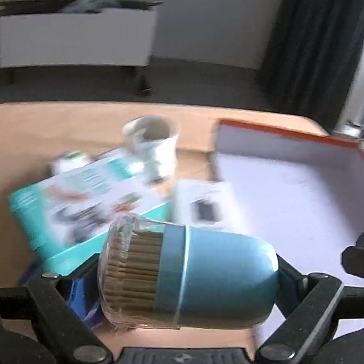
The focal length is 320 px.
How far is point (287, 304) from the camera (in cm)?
10.7
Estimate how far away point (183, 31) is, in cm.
153.9
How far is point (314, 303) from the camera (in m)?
0.080
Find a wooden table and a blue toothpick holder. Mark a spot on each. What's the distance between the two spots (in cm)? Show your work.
Wooden table: at (17, 122), depth ≈ 39.2 cm
Blue toothpick holder: at (187, 275), depth ≈ 10.6 cm
Offset in the image plane ≈ 26.4 cm
Depth offset = 39.2 - 10.6 = 28.6 cm
Distance = sqrt(offset in the image plane^2 + depth offset^2) = sqrt(26.4^2 + 28.6^2) = 38.9 cm
